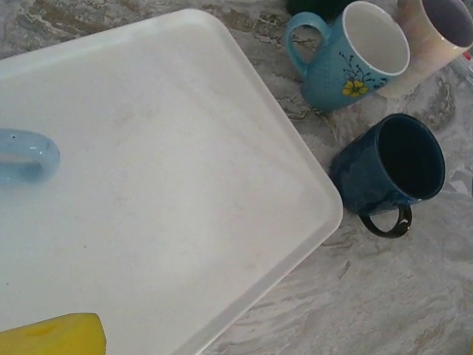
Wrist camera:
Which direction, right or left, gets the dark blue glazed mug over to the white plastic tray near (161, 200)?
Answer:
left
Would the gripper, opening to 0.089 metres, be too small for the dark blue glazed mug?
Answer:
Yes.
